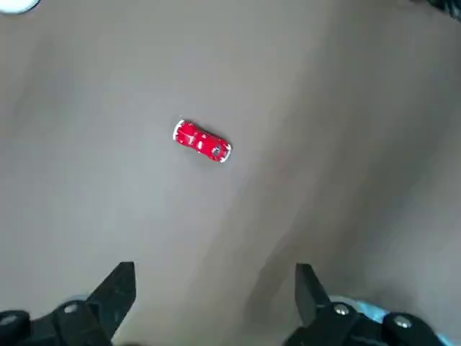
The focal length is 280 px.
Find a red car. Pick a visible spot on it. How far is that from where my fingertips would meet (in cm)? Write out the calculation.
Where the fingertips would meet: at (216, 267), depth ≈ 15.6 cm
Red car: at (188, 133), depth ≈ 54.9 cm
Ahead = object depth − fingertip depth = 54.9 − 15.6 = 39.3 cm
Right of the fingertips ≈ -7.7 cm
Down from the fingertips ≈ -13.5 cm
Straight-line distance = √(ahead² + right² + down²) = √(39.3² + (-7.7)² + (-13.5)²) = 42.3 cm
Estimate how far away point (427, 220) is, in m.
0.61
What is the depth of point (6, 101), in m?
0.56
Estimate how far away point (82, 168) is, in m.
0.58
